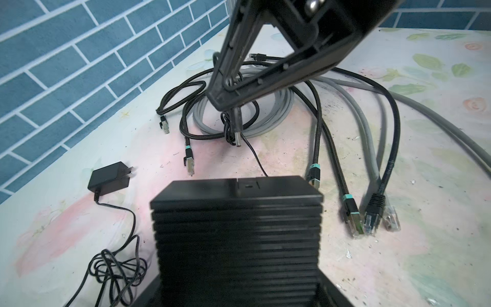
Question: Does nudging the black adapter seen at (110, 178) on its right side, as the camera sees it, move it farther or closer, relative to the plug seen at (353, 219)?
Answer: Farther

Question: If the picture were gradually cropped from its left side, which of the black adapter seen at (110, 178) or the plug seen at (353, 219) would survive longer?
Answer: The plug

Question: In 'the plug seen at (353, 219) is ___ the camera than the black adapter seen at (110, 178)', which phrase, farther from or closer to, would make the sentence right?
Answer: Closer to

Question: If the black adapter seen at (110, 178) gets picked up only if it is not farther from the camera than the plug seen at (353, 219), does the black adapter seen at (110, 178) get picked up?
Answer: No

